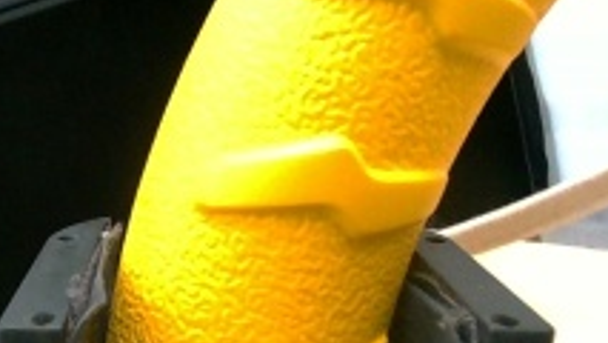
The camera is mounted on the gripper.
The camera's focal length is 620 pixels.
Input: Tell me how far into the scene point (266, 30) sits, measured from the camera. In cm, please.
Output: 7.6 centimeters
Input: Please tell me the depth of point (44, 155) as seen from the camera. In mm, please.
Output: 1165 millimeters
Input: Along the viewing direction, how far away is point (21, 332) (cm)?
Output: 6.6 centimeters
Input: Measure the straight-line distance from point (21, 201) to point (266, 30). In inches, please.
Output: 47.3 inches
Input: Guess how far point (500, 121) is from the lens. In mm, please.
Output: 1716 millimeters
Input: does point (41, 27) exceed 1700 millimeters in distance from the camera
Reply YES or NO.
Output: NO
